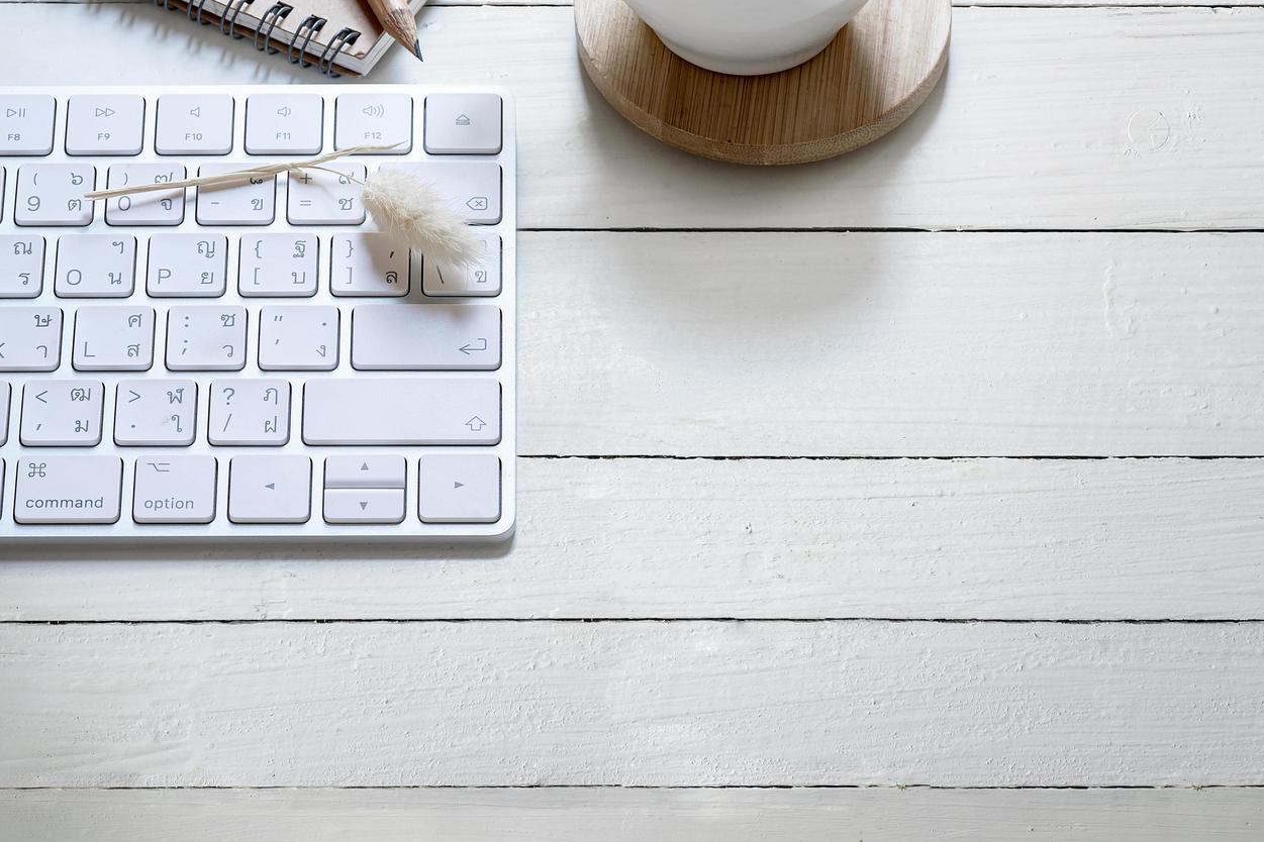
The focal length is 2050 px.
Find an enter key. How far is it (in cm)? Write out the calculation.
Location: (426, 338)
Edge pixels: (352, 338), (500, 338)
Size in the image = 500 − 352 = 148 px
Physical size ≈ 3.2 cm
Distance = focal length × physical size / size in the image = 2050 × 3.2 / 148 = 44.3 cm
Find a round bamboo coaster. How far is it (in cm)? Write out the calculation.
Location: (792, 95)
Edge pixels: (604, 95), (947, 54)
Size in the image = √((947 − 604)² + (95 − 54)²) = 345 px
Physical size ≈ 7.6 cm
Distance = focal length × physical size / size in the image = 2050 × 7.6 / 345 = 45.2 cm
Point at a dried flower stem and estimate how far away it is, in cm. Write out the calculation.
Location: (239, 173)
Edge pixels: (88, 197), (398, 146)
Size in the image = √((398 − 88)² + (197 − 146)²) = 314 px
Physical size ≈ 6.9 cm
Distance = focal length × physical size / size in the image = 2050 × 6.9 / 314 = 45.0 cm
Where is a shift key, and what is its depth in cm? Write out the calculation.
Location: (402, 411)
Edge pixels: (305, 412), (500, 411)
Size in the image = √((500 − 305)² + (412 − 411)²) = 195 px
Physical size ≈ 4.2 cm
Distance = focal length × physical size / size in the image = 2050 × 4.2 / 195 = 44.2 cm
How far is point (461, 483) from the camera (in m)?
0.434
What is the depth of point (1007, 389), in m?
0.446
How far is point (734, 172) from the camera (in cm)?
46.0
